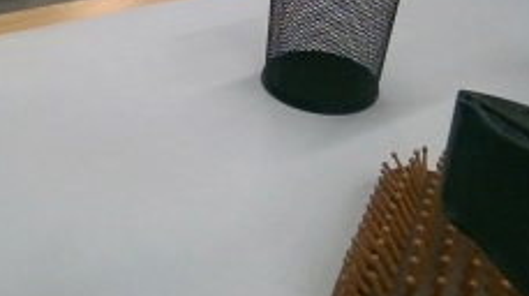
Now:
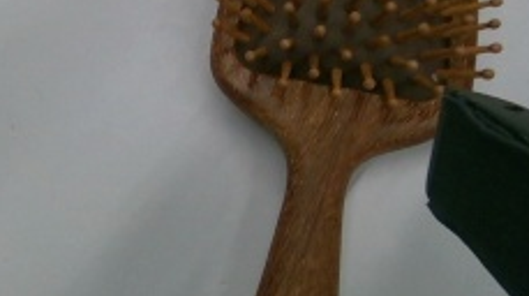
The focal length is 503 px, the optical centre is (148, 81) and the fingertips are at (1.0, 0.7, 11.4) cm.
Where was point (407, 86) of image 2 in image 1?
out of view
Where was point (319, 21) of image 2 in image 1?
out of view
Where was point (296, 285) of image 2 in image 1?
out of view
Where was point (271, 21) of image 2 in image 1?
[390, 293]
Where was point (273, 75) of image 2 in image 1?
out of view
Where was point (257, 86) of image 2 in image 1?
out of view
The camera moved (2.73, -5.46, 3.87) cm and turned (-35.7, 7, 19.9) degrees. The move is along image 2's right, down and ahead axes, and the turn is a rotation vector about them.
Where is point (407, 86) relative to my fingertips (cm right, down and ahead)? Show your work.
Same point in image 1: out of view, so can't triangulate
Depth by eye ≈ 15.2 cm
Right of the camera = (x − centre x) × depth / focal length = (407 − 148) × 15.2 / 503 = 7.8 cm
Down from the camera = (y − centre y) × depth / focal length = (86 − 81) × 15.2 / 503 = 0.2 cm
Offset = (right, down, depth) − fingertips = (7.8, 0.2, 15.2) − (1.0, 0.7, 11.4) = (6.8, -0.5, 3.8) cm
Between the fingers? no
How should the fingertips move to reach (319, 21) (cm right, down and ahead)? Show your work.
Same point in image 1: out of view, so can't triangulate
Depth by eye ≈ 15.7 cm
Right of the camera = (x − centre x) × depth / focal length = (319 − 148) × 15.7 / 503 = 5.3 cm
Down from the camera = (y − centre y) × depth / focal length = (21 − 81) × 15.7 / 503 = -1.9 cm
Offset = (right, down, depth) − fingertips = (5.3, -1.9, 15.7) − (1.0, 0.7, 11.4) = (4.3, -2.6, 4.3) cm
Between the fingers? no
